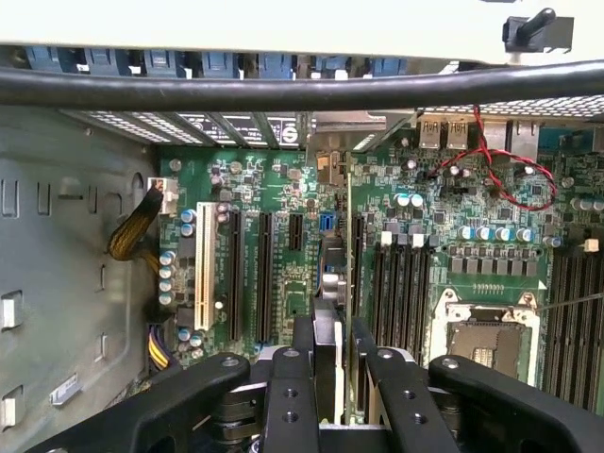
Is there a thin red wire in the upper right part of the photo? Yes, a thin red wire is looped in the upper right part of the photo.
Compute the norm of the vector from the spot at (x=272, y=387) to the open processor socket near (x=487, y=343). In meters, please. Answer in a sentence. It comes to 0.221m.
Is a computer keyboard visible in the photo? No, there is no computer keyboard visible in the photo.
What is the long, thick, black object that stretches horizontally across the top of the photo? It is a thick black cable.
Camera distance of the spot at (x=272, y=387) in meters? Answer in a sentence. Its depth is about 0.091m.
